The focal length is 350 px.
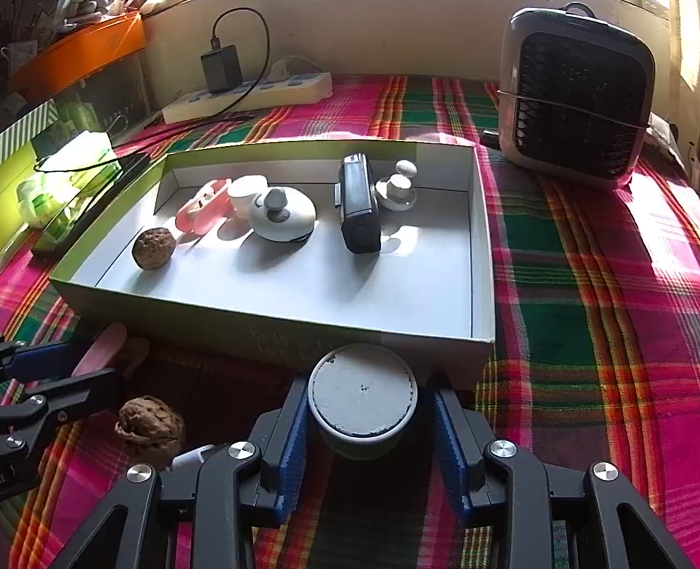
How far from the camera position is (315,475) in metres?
0.12

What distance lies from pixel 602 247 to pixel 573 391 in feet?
0.36

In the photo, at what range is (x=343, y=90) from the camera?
1.422 ft

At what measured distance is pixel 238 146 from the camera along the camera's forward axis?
0.774ft

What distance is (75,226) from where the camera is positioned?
252 millimetres

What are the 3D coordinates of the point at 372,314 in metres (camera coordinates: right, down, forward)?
(0.011, 0.014, 0.162)

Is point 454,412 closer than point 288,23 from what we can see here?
Yes

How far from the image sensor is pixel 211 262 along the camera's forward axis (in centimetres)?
20.1

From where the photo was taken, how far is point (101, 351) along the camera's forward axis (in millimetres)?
138

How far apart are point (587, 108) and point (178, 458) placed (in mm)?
302

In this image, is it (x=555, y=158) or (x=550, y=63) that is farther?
(x=555, y=158)

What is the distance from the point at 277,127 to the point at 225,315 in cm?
28.0

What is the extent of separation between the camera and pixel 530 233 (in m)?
0.19

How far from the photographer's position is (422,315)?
159 mm

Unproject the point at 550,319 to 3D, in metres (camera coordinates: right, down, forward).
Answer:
(0.097, 0.017, 0.150)

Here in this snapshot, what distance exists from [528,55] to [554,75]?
0.87 inches

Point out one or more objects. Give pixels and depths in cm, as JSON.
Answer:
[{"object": "white knobbed lid", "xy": [282, 217], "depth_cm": 19.4}, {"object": "round grey tin", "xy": [364, 397], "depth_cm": 10.3}, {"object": "small fan heater", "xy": [576, 95], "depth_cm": 17.7}]

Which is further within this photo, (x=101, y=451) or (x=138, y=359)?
(x=138, y=359)
